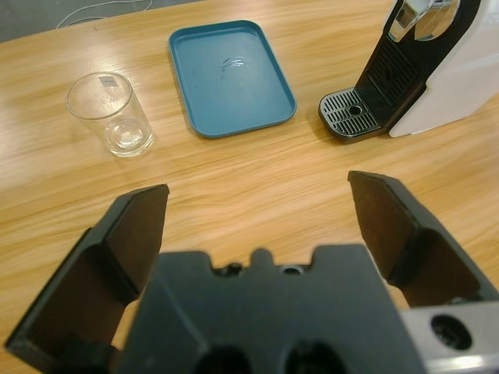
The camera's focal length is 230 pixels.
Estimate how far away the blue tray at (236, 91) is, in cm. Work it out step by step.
Real span ≈ 17.2 cm
Opposite edges: (181, 89), (278, 63)
Apparent span = sqrt((278 - 181)^2 + (89 - 63)^2) = 100 px
Depth = focal length * real span / apparent span = 230 * 17.2 / 100 = 39.6 cm
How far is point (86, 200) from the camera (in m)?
0.302
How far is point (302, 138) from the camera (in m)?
0.357
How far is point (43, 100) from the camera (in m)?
0.350
